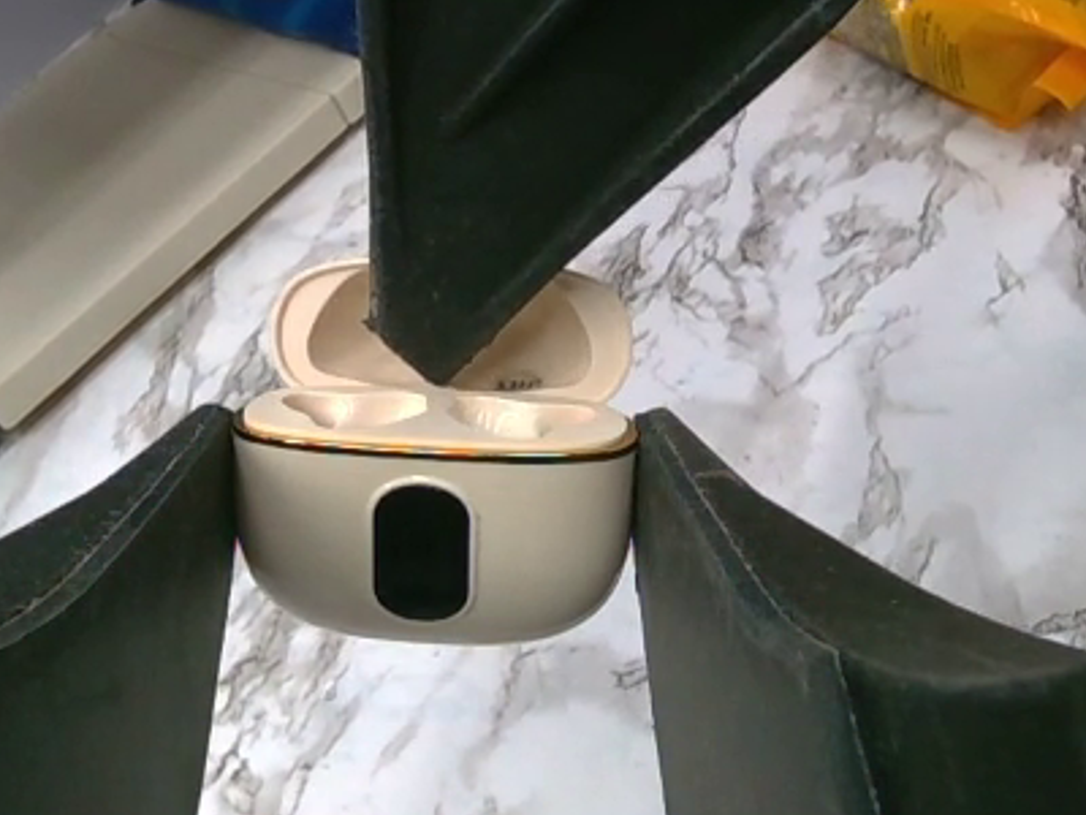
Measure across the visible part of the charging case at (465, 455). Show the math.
True size ≈ 5.0 cm
Edge pixels: (236, 443), (632, 464)
Size in pixels = √((632 − 236)² + (464 − 443)²) = 397 px
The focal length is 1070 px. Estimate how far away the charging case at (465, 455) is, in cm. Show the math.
Distance = focal length × true size / size in pixels = 1070 × 5.0 / 397 = 13.5 cm
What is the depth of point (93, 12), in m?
0.768
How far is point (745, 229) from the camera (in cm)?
44.6
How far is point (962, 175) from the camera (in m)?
0.431
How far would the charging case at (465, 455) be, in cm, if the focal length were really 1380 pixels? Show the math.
Distance = focal length × true size / size in pixels = 1380 × 5.0 / 397 = 17.4 cm
